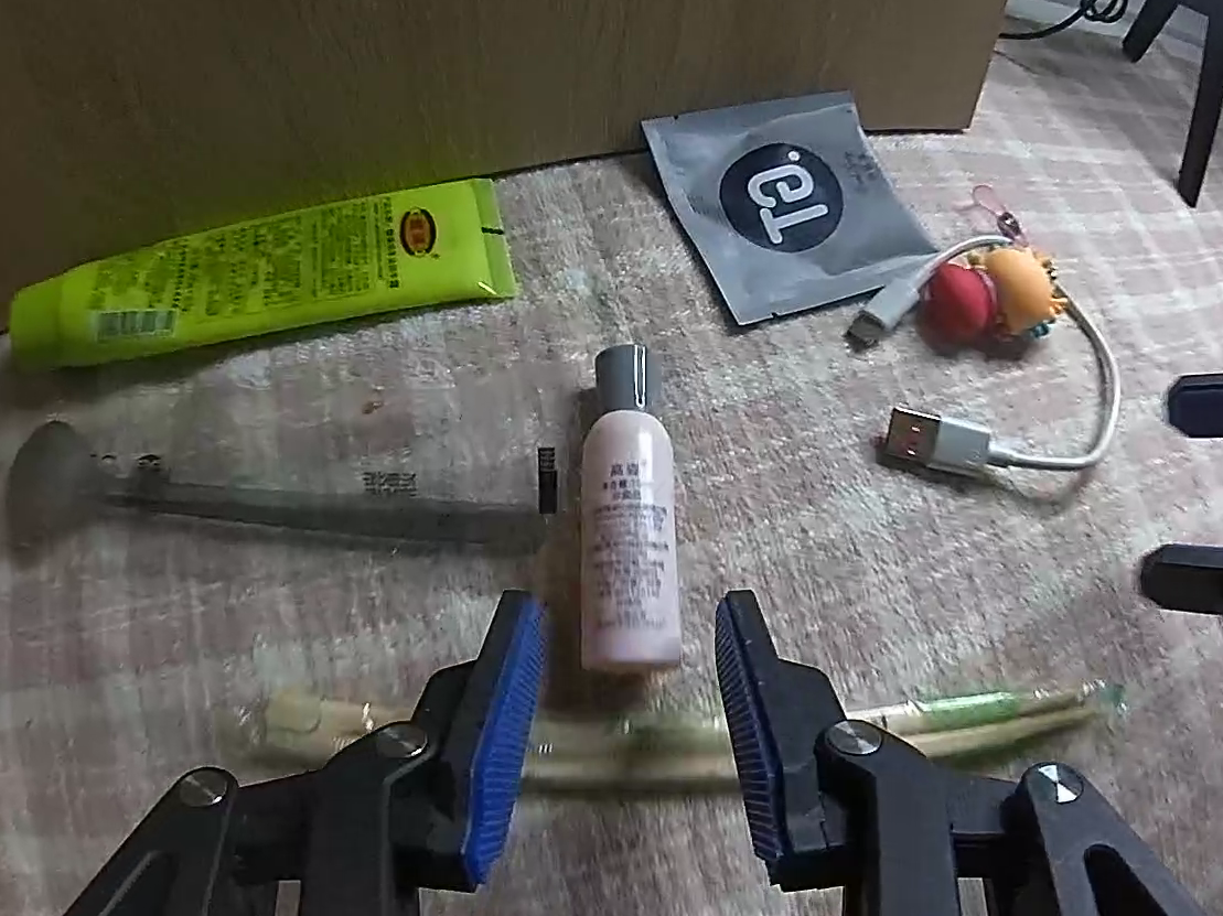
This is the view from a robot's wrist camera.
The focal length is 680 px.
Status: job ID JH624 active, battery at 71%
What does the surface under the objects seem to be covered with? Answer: Checked woven fabric
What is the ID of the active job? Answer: The active job's ID is JH624.
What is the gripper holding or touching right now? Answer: Nothing that can be seen
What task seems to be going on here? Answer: The gripper seems to be moving in to pick up the small pink bottle.
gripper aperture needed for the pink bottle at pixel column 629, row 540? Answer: 1.9 centimetres
